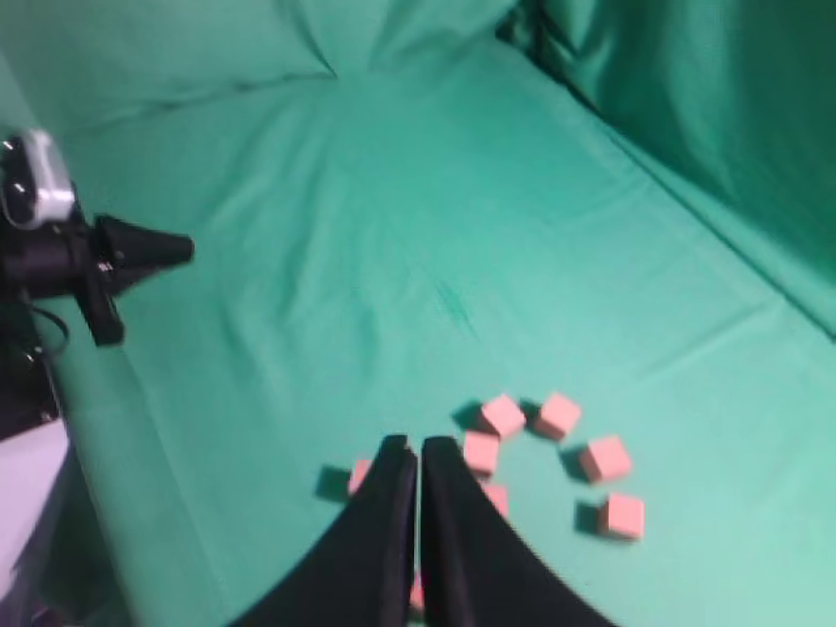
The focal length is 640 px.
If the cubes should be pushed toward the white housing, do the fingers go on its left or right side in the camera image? Right
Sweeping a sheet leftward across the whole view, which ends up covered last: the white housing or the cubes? The white housing
